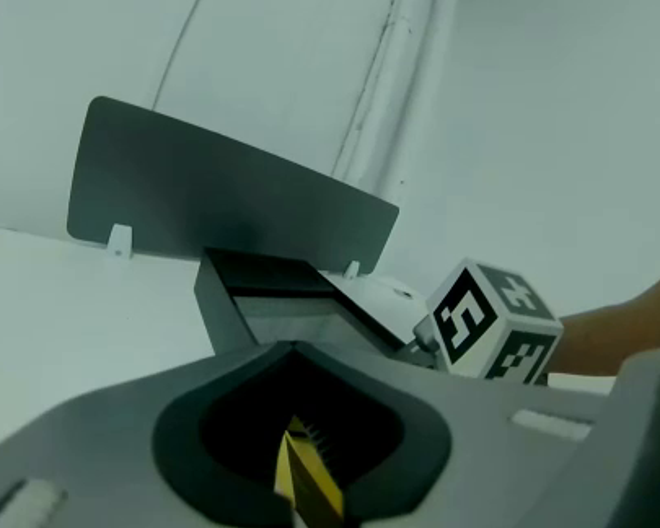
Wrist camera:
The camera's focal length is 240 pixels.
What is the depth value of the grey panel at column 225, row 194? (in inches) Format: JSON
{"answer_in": 16.0}
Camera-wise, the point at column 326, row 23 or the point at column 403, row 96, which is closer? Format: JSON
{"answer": "point at column 326, row 23"}
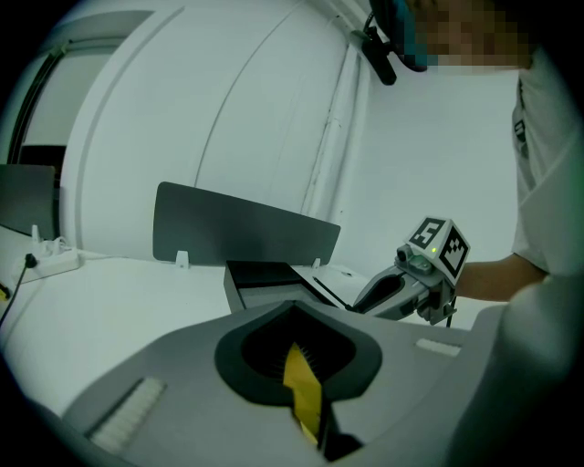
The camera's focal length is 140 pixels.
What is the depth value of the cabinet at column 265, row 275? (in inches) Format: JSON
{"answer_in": 13.9}
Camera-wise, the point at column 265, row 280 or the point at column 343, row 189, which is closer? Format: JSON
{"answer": "point at column 265, row 280"}
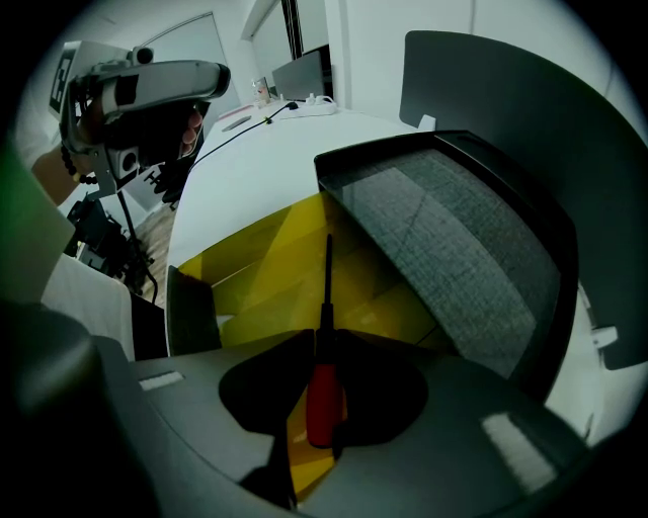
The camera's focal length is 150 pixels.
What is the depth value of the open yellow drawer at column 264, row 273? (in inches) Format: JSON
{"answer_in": 5.7}
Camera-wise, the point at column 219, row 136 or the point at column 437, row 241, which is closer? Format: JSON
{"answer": "point at column 437, row 241"}
